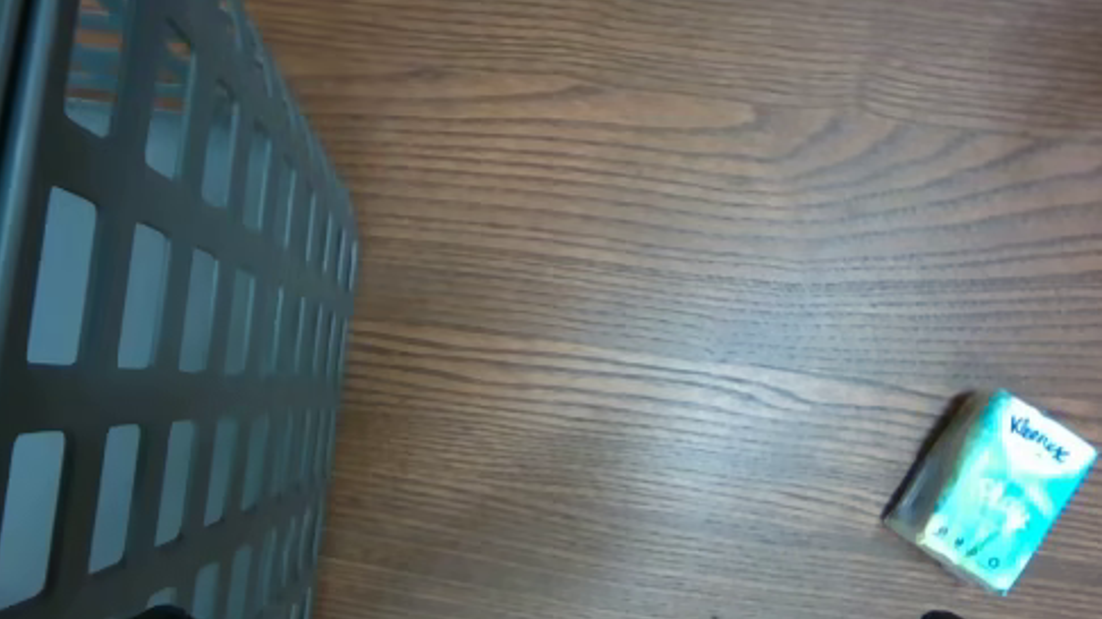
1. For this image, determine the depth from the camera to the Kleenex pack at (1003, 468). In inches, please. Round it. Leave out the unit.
12
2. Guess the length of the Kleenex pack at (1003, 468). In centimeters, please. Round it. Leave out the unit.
8
